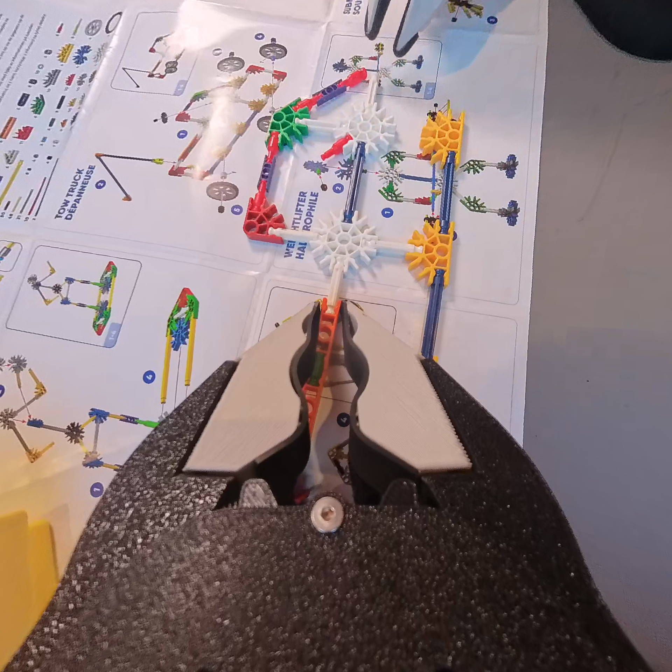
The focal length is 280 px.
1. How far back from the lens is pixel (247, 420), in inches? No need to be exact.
It's roughly 3 inches from the lens.
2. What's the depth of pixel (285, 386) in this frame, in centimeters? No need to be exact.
9 centimeters.
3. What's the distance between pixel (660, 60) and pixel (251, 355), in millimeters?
Around 304 millimeters.
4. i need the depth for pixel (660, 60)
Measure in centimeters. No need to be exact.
About 18 centimeters.
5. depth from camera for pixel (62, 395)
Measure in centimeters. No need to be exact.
15 centimeters or so.
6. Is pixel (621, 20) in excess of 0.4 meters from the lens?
no
